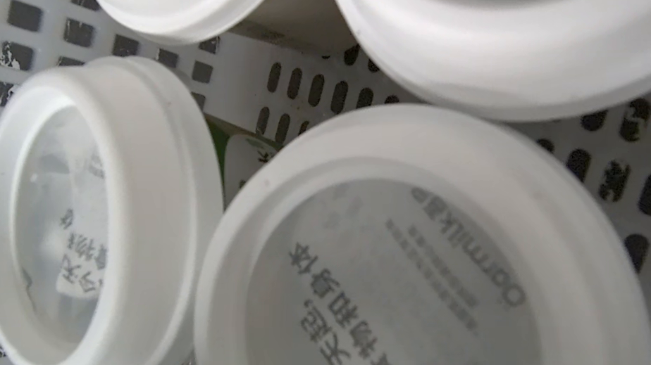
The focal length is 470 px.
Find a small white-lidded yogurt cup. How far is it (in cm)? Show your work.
Pixel: (423, 329)
Endpoints: (195, 345), (649, 345)
Apparent span = 649 - 195 = 454 px
Real span ≈ 7.3 cm
Distance = focal length · real span / apparent span = 470 · 7.3 / 454 = 7.6 cm
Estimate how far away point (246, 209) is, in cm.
8.6
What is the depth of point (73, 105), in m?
0.106
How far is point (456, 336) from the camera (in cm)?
7.1
